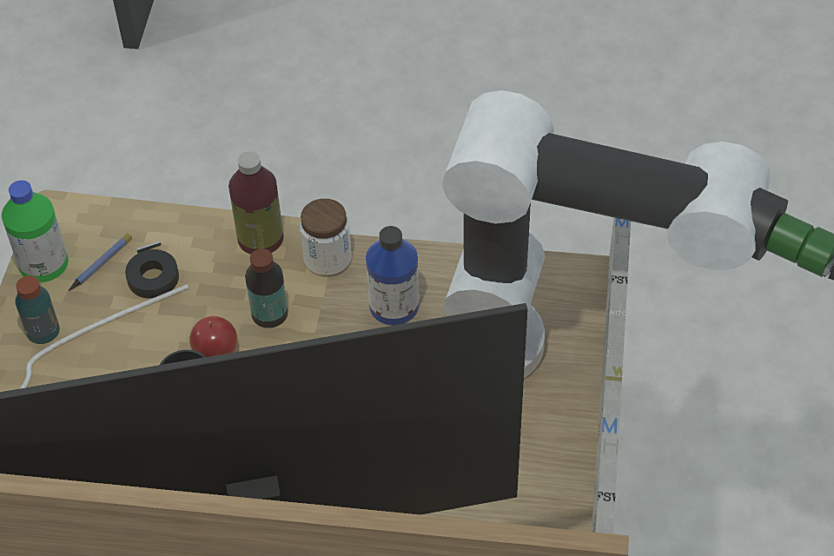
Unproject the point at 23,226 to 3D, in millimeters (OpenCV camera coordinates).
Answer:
(-525, -69, 2198)

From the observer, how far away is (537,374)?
217.7 cm

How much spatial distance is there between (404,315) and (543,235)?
4.130 ft

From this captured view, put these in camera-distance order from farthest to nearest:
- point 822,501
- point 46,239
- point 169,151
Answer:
point 169,151 → point 822,501 → point 46,239

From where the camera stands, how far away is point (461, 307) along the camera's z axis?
81.12 inches

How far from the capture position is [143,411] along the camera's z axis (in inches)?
64.09

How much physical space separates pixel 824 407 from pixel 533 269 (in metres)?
1.29

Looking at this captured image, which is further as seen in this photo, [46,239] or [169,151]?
[169,151]

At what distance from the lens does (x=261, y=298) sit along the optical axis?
7.151 ft

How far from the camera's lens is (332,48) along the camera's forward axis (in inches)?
149.26

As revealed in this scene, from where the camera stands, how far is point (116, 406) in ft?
5.29

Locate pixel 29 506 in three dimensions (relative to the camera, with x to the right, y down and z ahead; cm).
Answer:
(-36.9, 21.7, 156.9)

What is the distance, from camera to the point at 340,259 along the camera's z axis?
2.26 m

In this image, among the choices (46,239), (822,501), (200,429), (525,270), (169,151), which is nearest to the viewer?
(200,429)

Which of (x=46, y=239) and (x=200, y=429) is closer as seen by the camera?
(x=200, y=429)

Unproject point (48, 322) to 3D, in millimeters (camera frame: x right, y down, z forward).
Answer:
(-492, 60, 2197)

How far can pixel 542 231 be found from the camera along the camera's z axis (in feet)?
11.31

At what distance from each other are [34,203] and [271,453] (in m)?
0.65

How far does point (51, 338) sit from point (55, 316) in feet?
0.11

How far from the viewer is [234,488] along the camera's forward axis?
1.76m

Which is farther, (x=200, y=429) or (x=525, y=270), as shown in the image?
(x=525, y=270)

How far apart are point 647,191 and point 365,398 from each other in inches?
17.69

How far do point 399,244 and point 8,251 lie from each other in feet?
5.09
